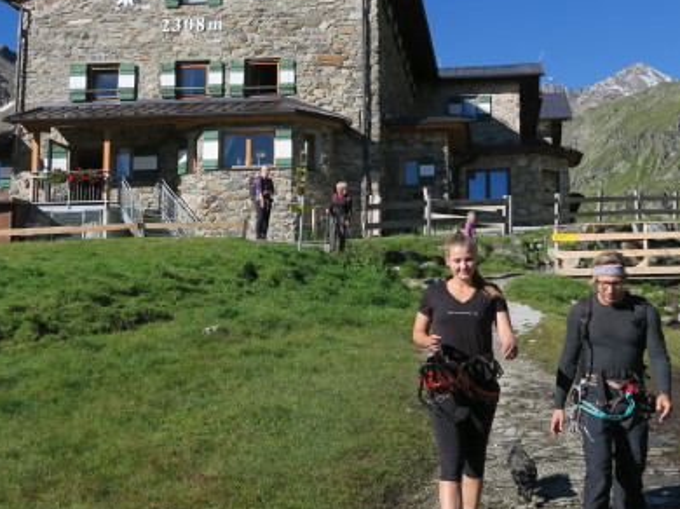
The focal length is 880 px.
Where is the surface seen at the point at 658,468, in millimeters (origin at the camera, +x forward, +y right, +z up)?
(8163, 2955, -1980)

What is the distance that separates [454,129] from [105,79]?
1282 cm

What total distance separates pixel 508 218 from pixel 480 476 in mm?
22266

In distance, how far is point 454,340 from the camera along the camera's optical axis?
5962mm

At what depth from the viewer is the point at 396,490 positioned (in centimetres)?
749

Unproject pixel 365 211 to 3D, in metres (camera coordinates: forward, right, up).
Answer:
(29.25, 0.85, 1.43)

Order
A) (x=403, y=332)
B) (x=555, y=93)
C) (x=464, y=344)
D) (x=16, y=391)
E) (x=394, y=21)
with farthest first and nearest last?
(x=555, y=93) → (x=394, y=21) → (x=403, y=332) → (x=16, y=391) → (x=464, y=344)

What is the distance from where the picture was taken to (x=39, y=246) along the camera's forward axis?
20675mm

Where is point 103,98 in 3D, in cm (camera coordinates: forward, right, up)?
(3149, -838, 556)

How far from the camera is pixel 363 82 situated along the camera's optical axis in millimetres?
30110

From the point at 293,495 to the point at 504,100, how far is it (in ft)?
115

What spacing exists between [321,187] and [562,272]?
30.7ft

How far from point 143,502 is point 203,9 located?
26830 mm

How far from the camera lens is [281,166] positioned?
2806 cm

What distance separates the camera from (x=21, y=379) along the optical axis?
10.5 m

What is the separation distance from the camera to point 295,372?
37.7 ft

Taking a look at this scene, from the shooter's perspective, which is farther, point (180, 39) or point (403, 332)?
point (180, 39)

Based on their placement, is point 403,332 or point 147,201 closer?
point 403,332

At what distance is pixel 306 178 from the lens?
28.3m

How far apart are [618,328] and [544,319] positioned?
443 inches

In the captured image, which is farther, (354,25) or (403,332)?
(354,25)

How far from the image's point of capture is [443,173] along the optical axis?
32.3 meters

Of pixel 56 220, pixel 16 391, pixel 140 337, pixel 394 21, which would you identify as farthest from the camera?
pixel 394 21
